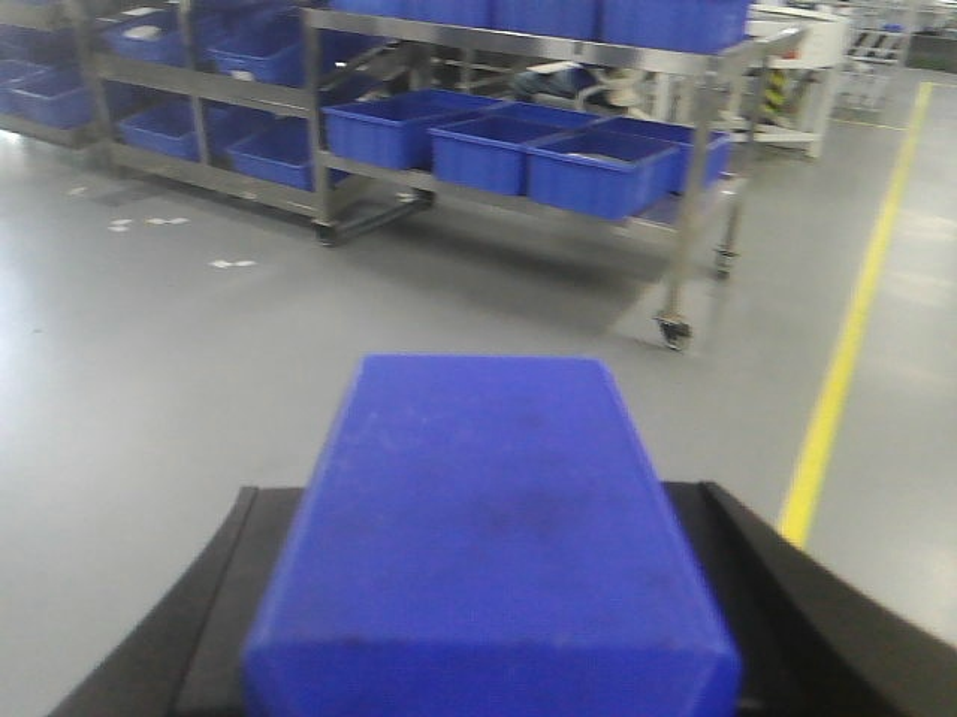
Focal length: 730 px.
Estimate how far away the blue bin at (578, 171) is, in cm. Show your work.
Real span: about 42.3 cm
Opposite edges: (530, 164), (669, 185)
Apparent span = sqrt((669 - 530)^2 + (185 - 164)^2) = 141 px
Distance from the camera = focal length * real span / apparent span = 730 * 42.3 / 141 = 219.0 cm
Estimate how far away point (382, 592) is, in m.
0.076
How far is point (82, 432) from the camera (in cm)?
182.2
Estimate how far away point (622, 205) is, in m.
2.140
